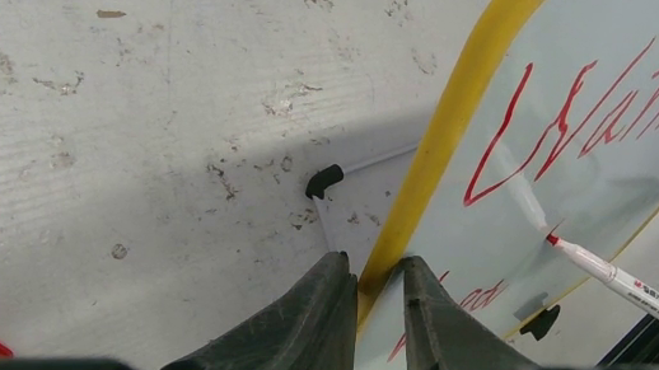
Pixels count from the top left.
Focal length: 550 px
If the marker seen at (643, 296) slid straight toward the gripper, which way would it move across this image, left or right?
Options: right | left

left

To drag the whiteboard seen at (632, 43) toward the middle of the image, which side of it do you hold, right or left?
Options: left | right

left

